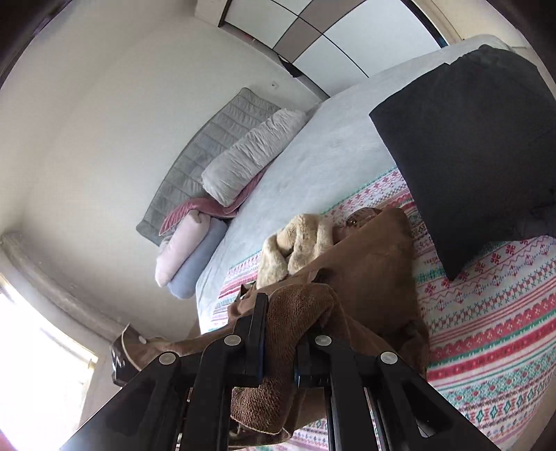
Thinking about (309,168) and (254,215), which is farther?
(254,215)

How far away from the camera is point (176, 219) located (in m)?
1.362

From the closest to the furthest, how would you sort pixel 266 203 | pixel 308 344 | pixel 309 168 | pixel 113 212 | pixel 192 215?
pixel 308 344
pixel 309 168
pixel 266 203
pixel 192 215
pixel 113 212

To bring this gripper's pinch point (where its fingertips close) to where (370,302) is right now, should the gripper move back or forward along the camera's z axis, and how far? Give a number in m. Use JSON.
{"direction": "forward", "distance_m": 0.154}

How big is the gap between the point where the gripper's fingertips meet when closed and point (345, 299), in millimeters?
231

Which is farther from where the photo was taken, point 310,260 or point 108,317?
point 108,317

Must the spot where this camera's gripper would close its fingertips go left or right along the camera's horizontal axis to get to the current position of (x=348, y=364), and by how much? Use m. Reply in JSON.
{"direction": "right", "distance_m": 0.023}

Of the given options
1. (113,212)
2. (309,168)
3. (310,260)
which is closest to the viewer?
(310,260)

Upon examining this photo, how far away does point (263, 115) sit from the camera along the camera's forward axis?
1.806 m

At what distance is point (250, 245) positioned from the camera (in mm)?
922

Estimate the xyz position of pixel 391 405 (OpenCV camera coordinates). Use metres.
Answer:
(0.033, 0.047, 0.043)

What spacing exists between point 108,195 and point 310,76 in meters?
2.471

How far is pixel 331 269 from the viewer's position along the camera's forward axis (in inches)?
15.41

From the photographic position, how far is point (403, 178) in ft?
1.207

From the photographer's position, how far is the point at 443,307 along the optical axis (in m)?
0.212

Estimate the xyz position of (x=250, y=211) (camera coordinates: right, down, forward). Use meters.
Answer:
(-0.163, -0.188, 1.218)

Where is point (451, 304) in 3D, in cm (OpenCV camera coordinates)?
(22.6, 7.8, 20.5)

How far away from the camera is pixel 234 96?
1.759 metres

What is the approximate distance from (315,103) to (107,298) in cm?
314.9

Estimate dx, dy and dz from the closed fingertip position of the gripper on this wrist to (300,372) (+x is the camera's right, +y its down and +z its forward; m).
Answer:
(0.007, 0.007, -0.066)

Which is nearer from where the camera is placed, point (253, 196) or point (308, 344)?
point (308, 344)

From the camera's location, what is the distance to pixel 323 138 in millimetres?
921

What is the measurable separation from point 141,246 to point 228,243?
1.120 metres

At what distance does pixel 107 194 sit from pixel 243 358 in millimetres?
2189

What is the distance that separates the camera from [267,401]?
2.72 inches

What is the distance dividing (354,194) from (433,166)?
243 millimetres

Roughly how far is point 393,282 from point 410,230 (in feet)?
0.331
